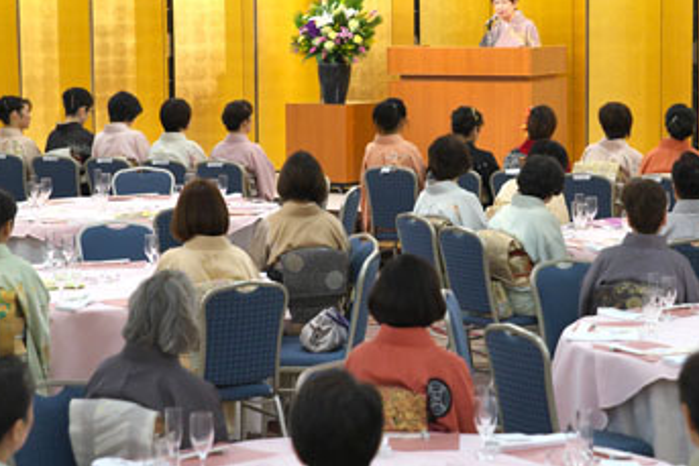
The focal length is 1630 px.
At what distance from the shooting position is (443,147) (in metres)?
8.91

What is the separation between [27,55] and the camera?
17907 mm

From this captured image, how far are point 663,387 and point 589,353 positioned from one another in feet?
1.15

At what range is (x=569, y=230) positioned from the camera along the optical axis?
29.3 feet

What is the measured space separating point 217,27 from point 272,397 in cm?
1054

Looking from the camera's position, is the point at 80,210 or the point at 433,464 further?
the point at 80,210

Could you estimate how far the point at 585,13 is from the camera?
15928 mm

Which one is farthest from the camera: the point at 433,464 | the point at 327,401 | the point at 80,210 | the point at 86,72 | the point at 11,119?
the point at 86,72

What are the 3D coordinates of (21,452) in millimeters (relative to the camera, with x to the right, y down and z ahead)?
(-940, 631, 4781)

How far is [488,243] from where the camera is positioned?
7.97m

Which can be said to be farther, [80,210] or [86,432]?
[80,210]

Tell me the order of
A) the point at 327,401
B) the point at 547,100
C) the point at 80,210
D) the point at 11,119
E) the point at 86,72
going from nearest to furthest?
1. the point at 327,401
2. the point at 80,210
3. the point at 11,119
4. the point at 547,100
5. the point at 86,72

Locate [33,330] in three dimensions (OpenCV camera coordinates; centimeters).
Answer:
(-127, 39, 668)

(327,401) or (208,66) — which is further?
(208,66)

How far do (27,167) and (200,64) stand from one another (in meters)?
5.51

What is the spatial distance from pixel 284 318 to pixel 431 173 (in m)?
2.02

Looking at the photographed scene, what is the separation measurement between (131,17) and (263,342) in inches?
444

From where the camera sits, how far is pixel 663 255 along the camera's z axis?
22.4 feet

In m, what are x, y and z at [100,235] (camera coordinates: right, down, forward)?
(-1.30, 0.01, 8.66)

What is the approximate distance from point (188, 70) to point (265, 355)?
10778 mm

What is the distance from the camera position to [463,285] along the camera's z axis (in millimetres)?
8124

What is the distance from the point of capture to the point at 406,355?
4.84 m

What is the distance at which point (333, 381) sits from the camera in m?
3.49
